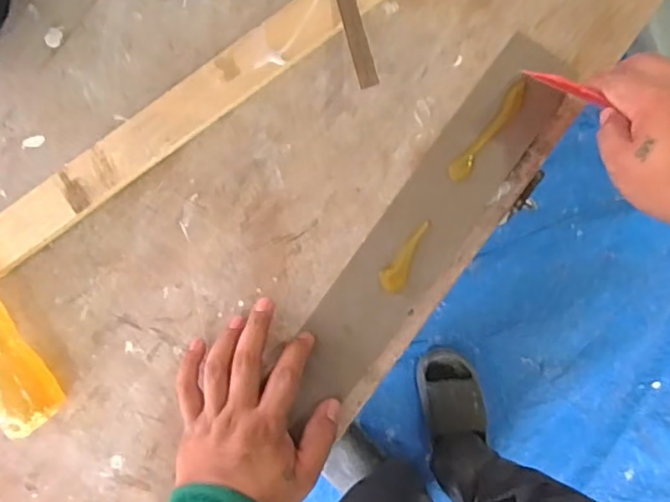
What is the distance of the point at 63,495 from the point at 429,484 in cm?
84.1

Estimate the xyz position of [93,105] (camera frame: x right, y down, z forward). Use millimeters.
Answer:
(-205, -123, 495)

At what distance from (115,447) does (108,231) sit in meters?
0.175

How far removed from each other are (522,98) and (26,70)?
41.7 cm

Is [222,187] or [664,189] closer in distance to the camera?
[664,189]

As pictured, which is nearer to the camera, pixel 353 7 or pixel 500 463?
pixel 353 7

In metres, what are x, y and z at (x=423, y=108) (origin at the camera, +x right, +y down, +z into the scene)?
(0.071, -0.116, 0.478)

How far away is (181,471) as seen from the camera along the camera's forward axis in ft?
1.481

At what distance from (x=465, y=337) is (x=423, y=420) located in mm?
185

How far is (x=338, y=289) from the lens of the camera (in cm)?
47.7

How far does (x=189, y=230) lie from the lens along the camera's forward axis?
48.6 cm

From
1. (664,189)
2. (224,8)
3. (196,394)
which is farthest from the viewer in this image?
(224,8)

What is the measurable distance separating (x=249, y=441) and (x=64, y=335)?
18.5cm

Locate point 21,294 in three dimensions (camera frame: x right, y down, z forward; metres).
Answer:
(-0.261, 0.036, 0.490)

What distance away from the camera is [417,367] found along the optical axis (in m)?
1.199

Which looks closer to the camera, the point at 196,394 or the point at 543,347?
the point at 196,394

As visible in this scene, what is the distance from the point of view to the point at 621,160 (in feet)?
1.212

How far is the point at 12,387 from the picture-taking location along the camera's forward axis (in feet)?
1.485

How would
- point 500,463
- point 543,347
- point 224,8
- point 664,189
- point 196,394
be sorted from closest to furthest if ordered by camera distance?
point 664,189 → point 196,394 → point 224,8 → point 500,463 → point 543,347

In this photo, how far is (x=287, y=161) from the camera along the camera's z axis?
485 mm

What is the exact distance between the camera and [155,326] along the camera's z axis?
485 millimetres

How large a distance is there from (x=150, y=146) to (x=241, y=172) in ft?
0.252

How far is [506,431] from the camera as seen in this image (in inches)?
46.75
